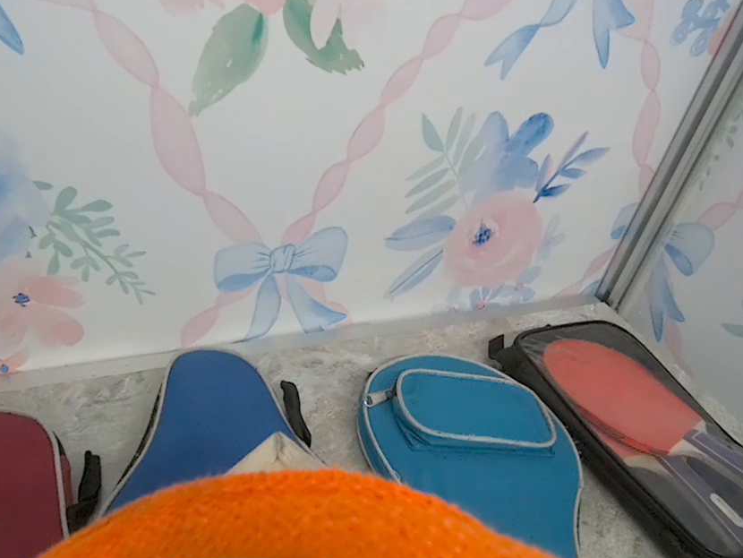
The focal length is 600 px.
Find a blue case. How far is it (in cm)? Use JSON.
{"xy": [461, 435], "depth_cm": 50.5}
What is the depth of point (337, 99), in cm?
52.8
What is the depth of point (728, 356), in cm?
73.0
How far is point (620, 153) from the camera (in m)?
0.710
